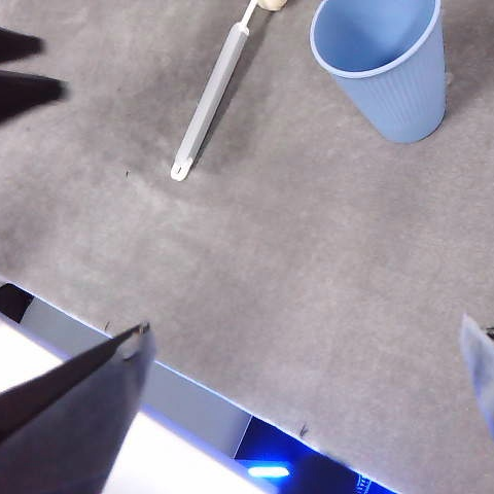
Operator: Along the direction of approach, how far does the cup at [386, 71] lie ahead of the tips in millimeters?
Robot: The cup at [386, 71]: 173 mm.
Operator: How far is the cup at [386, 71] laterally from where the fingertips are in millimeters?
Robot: Close to 44 mm right.
